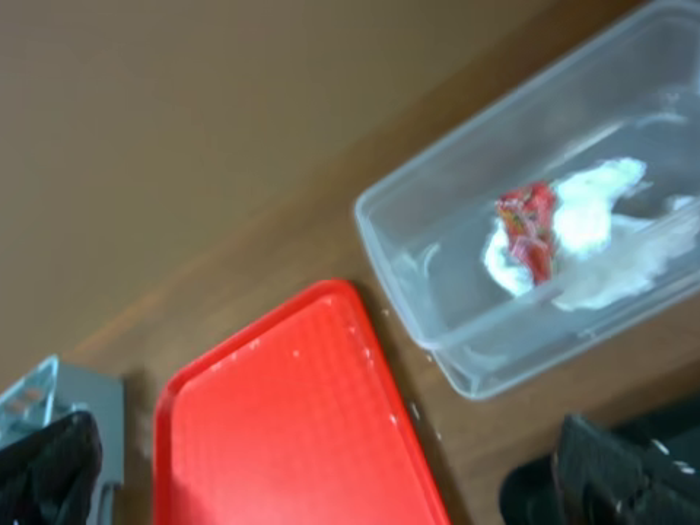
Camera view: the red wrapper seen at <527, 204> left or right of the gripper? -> Should be right.
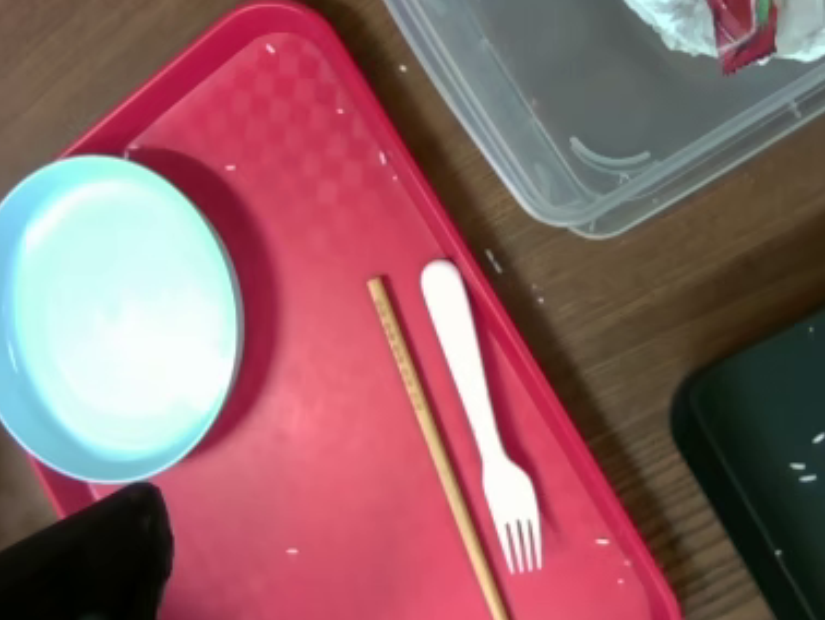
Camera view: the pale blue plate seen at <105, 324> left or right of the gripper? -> Should be left.
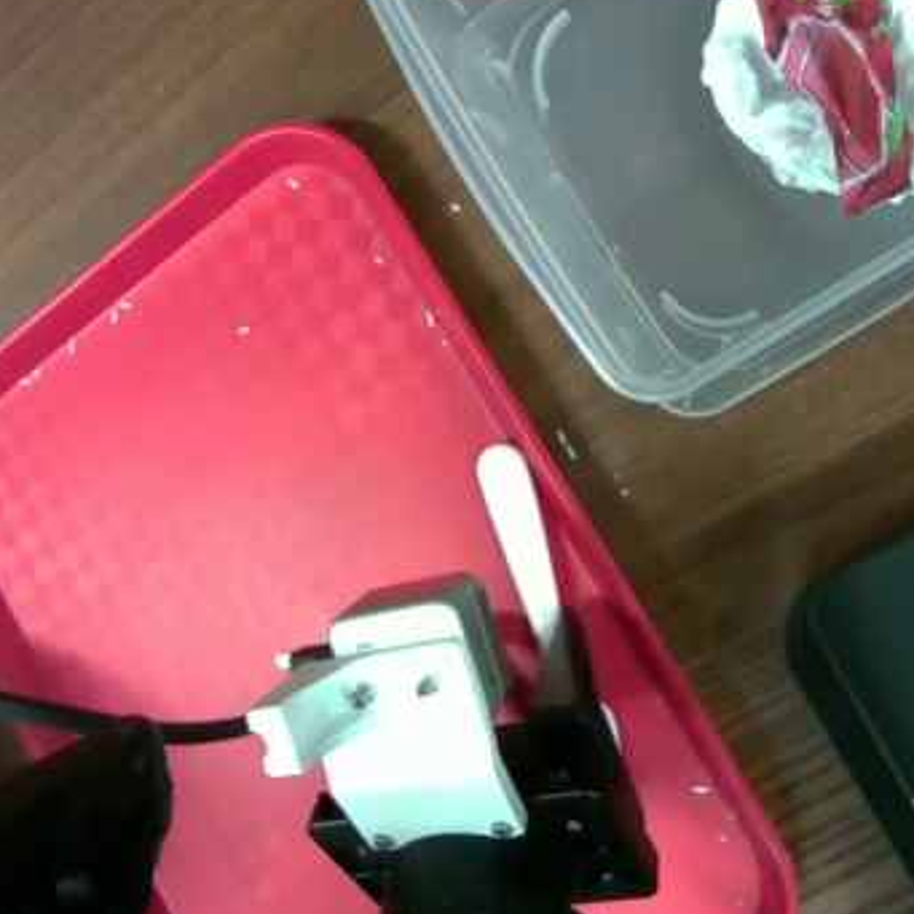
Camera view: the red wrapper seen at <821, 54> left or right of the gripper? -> Should be right.
